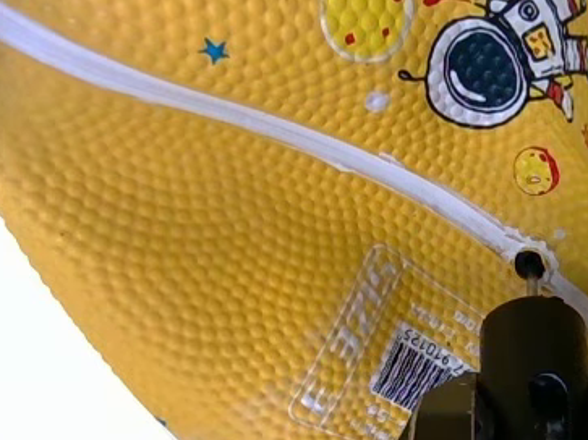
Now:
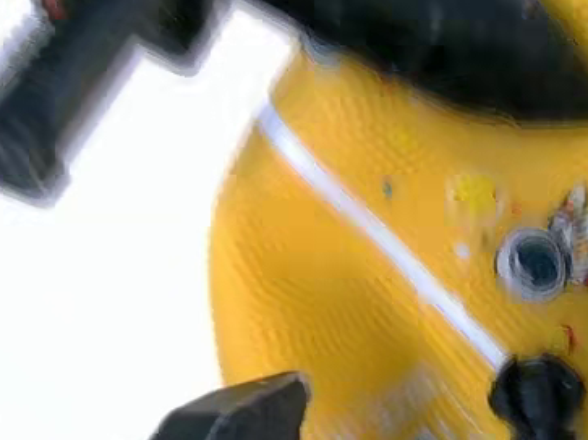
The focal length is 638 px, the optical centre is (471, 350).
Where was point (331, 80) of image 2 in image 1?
out of view
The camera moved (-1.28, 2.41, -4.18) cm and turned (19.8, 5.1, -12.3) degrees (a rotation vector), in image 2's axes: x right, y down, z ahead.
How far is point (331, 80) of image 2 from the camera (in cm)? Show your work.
In image 1: out of view, so can't triangulate
Estimated depth ≈ 12.1 cm
